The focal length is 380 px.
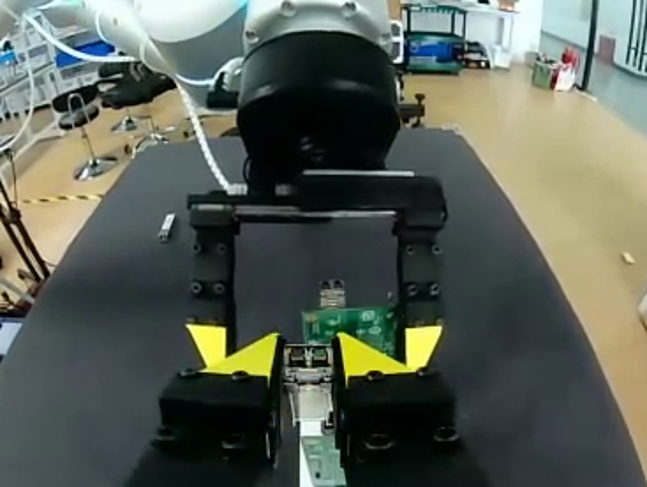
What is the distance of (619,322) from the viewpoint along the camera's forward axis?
1.109 m

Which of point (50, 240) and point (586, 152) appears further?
point (586, 152)

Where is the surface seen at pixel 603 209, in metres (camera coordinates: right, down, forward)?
(1.556, -0.144, 1.637)

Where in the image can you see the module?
(307, 390)

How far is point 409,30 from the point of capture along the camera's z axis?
3428 mm

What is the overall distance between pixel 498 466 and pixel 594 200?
6.757ft

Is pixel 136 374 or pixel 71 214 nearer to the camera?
pixel 136 374

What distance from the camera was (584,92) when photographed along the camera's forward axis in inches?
122.21

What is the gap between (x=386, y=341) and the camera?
0.221 metres

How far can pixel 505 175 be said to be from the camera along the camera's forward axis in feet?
6.328

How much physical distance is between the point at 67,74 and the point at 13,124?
0.999 meters

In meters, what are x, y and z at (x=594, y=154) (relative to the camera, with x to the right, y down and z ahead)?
(1.940, -0.576, 2.084)

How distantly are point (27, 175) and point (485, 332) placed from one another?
340.3 centimetres

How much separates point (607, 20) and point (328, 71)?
444.6cm

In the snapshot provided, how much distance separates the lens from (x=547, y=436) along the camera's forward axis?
25.4 centimetres

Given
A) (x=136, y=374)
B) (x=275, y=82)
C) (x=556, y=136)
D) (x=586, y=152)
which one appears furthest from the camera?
(x=556, y=136)

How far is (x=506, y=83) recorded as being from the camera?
3188 millimetres

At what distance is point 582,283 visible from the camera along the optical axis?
50.92 inches
